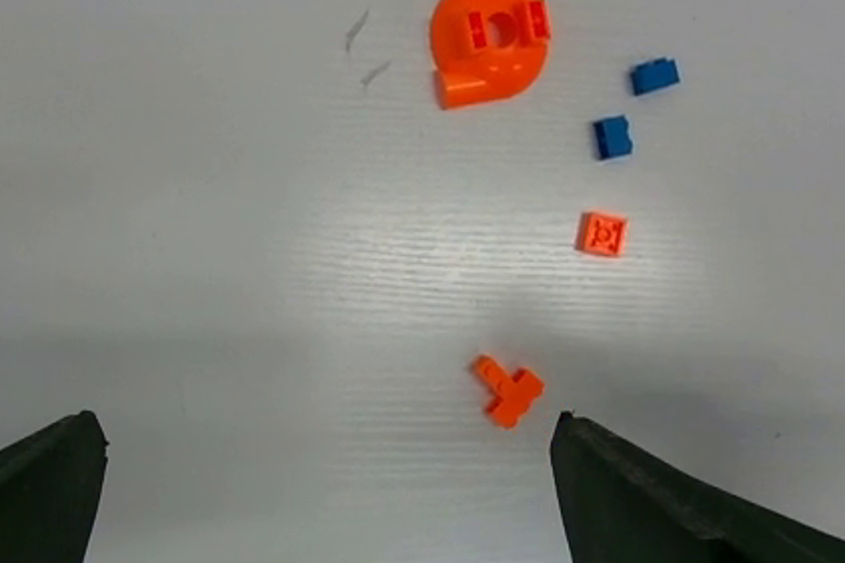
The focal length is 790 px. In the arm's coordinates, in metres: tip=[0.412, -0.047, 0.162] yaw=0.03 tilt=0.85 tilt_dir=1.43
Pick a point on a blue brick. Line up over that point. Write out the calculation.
Blue brick: pixel (653, 75)
Going straight down, the gripper lands at: (265, 372)
Offset right in the picture ≈ 0.154 m
Offset up in the picture ≈ 0.115 m
Picture right, in the arm's axes = (cos(yaw), sin(yaw)) = (cos(0.03), sin(0.03)) = (1.000, 0.030)
Picture up, in the arm's axes = (-sin(yaw), cos(yaw)) = (-0.030, 1.000)
Move = offset right · picture right + offset up · picture up = 0.154 · (1.000, 0.030) + 0.115 · (-0.030, 1.000) = (0.151, 0.120) m
New position = tip + move = (0.412, -0.047) + (0.151, 0.120) = (0.563, 0.073) m
Distance to move = √(0.151² + 0.120²) = 0.193 m
Lined up before moving (within 0.02 m)? 0.193 ≥ 0.02, so no
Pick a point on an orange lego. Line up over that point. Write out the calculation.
Orange lego: pixel (487, 33)
Going straight down, the gripper lands at: (265, 372)
Offset right in the picture ≈ 0.082 m
Offset up in the picture ≈ 0.125 m
Picture right, in the arm's axes = (cos(yaw), sin(yaw)) = (cos(0.03), sin(0.03)) = (1.000, 0.030)
Picture up, in the arm's axes = (-sin(yaw), cos(yaw)) = (-0.030, 1.000)
Move = offset right · picture right + offset up · picture up = 0.082 · (1.000, 0.030) + 0.125 · (-0.030, 1.000) = (0.078, 0.127) m
New position = tip + move = (0.412, -0.047) + (0.078, 0.127) = (0.490, 0.080) m
Distance to move = √(0.078² + 0.127²) = 0.149 m
Lined up before moving (within 0.02 m)? 0.149 ≥ 0.02, so no
